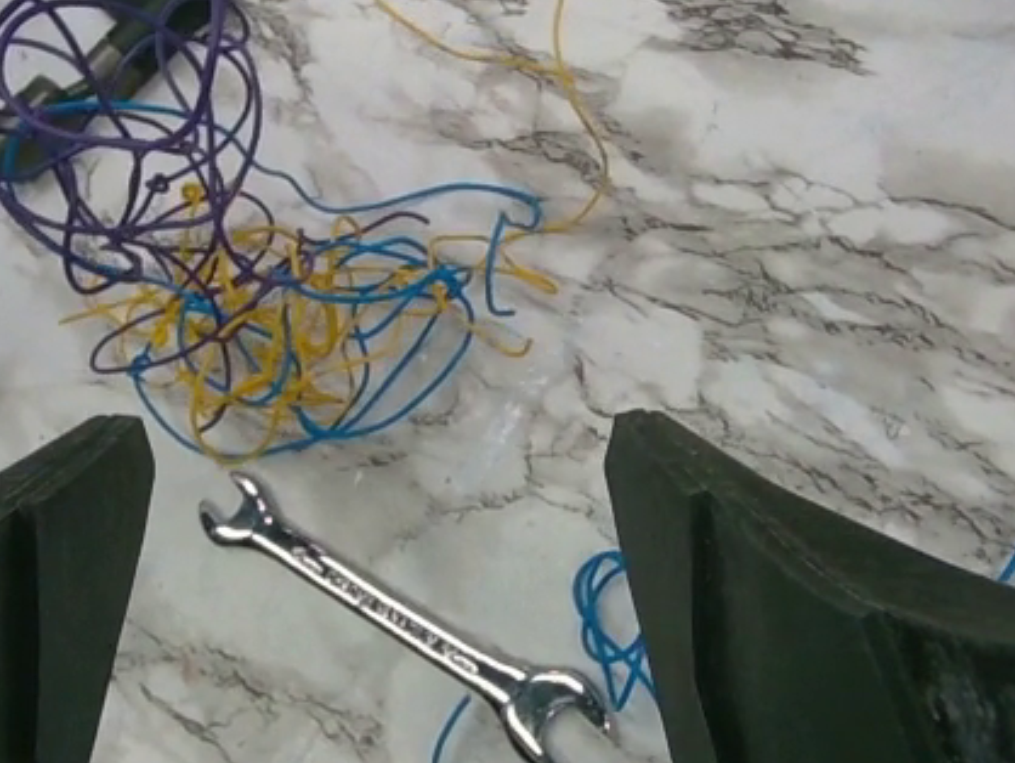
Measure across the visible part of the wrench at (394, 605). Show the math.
Actual size: about 12.1 cm
Opposite edges: (244, 499), (553, 717)
Size in pixels = sqrt((553 - 244)^2 + (717 - 499)^2) = 378 px
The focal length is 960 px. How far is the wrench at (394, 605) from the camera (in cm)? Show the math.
Distance = focal length * actual size / size in pixels = 960 * 12.1 / 378 = 30.7 cm
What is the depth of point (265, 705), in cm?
29.9
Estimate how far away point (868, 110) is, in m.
0.30
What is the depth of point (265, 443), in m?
0.33
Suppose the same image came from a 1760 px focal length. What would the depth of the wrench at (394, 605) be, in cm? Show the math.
Distance = focal length * actual size / size in pixels = 1760 * 12.1 / 378 = 56.3 cm
